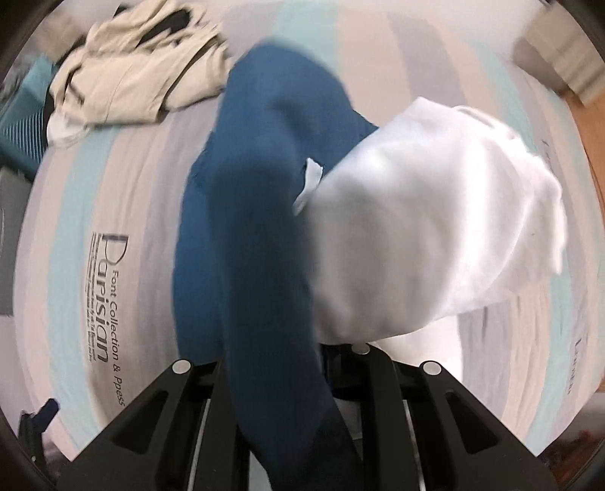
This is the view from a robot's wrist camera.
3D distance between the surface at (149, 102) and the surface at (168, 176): 5.4 in.
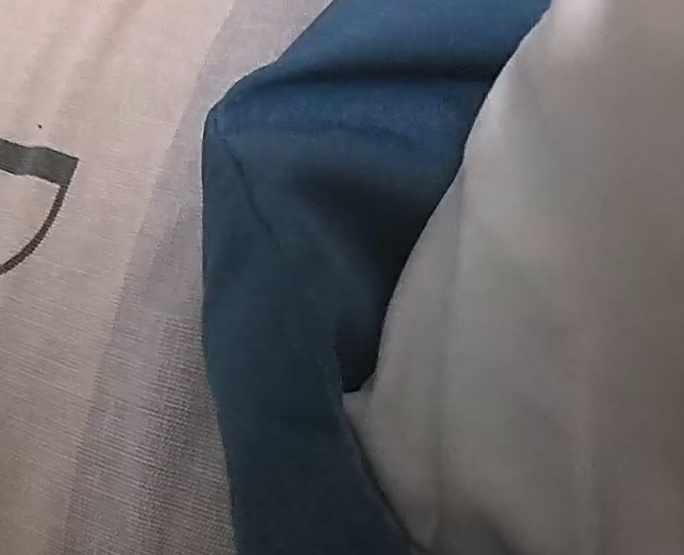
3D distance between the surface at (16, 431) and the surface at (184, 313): 2.4 in.
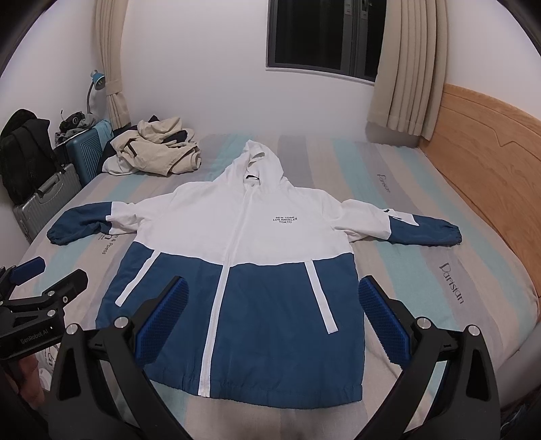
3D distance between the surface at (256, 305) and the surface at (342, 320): 6.1 in.
